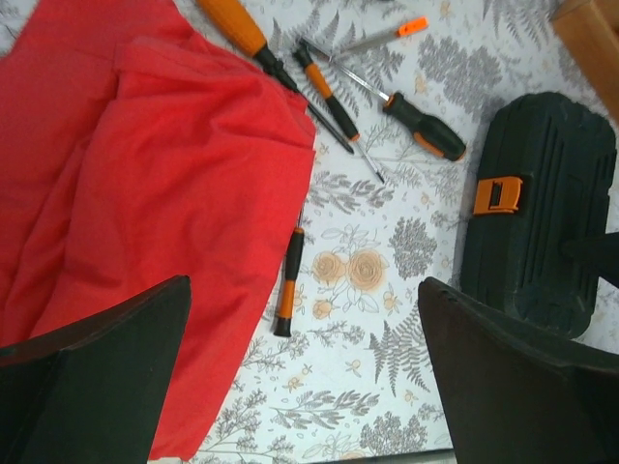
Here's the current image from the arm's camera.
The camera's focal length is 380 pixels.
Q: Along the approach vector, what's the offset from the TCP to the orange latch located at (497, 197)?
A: Around 0.187 m to go.
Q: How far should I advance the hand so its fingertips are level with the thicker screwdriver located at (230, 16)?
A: Close to 0.239 m.
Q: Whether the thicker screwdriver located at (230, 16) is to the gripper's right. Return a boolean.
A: False
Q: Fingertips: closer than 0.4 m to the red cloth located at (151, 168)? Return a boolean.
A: True
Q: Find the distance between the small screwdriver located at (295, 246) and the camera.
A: Estimated at 0.324 m.
